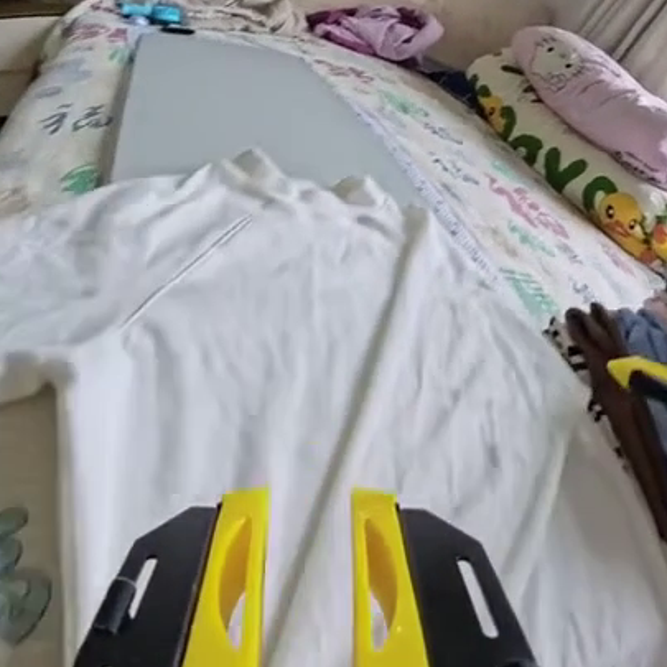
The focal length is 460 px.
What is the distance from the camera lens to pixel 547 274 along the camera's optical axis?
779 millimetres

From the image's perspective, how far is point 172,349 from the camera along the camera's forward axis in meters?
0.330

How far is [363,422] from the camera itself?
344 mm

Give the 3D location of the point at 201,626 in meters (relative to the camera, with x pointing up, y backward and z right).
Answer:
(-0.051, -0.068, -0.024)

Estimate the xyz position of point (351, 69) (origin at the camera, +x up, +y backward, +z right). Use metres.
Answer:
(0.873, -1.446, 0.063)

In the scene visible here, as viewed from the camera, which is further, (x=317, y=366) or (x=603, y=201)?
(x=603, y=201)

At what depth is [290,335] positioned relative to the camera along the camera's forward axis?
0.385 m

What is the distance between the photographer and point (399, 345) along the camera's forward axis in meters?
0.424

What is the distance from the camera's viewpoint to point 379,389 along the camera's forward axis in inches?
14.75

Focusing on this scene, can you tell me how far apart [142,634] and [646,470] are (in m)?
0.594

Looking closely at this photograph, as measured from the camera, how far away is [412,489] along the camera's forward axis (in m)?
0.315

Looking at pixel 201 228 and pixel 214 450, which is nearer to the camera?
pixel 214 450

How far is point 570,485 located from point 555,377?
14.1 centimetres

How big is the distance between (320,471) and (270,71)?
42.57 inches

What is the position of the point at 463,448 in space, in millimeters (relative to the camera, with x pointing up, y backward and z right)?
(-90, -363, 108)

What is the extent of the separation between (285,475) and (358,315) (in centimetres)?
19.0

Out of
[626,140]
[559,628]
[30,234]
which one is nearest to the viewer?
[559,628]

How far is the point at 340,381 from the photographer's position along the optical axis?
14.41 inches

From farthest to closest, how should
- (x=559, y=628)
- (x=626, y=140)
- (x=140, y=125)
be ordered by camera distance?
(x=626, y=140) > (x=140, y=125) > (x=559, y=628)

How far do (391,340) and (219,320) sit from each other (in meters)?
0.154

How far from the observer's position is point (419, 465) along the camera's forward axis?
33.3 centimetres

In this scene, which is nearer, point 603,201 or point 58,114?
point 58,114

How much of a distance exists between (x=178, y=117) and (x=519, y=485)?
69.1 centimetres
